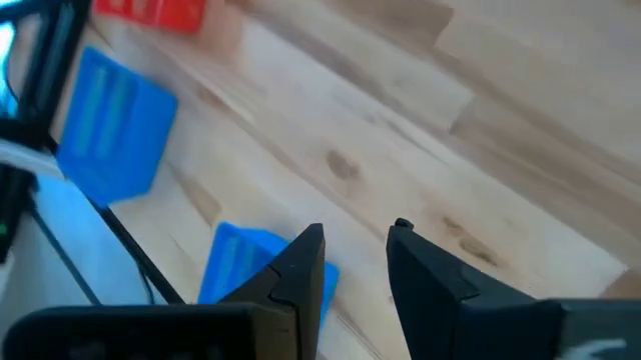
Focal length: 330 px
(1) Checking: how far is point (211, 81) from my camera right now in inches? A rough figure will do. Leave out the unit.
Solution: 14
(2) Checking: how far is point (42, 124) from my camera right now in inches? A rough figure will do. Leave out the unit.
Solution: 20
(3) Checking: how far is point (143, 166) from my camera right now in inches? A rough figure will do. Leave out the unit.
Solution: 15
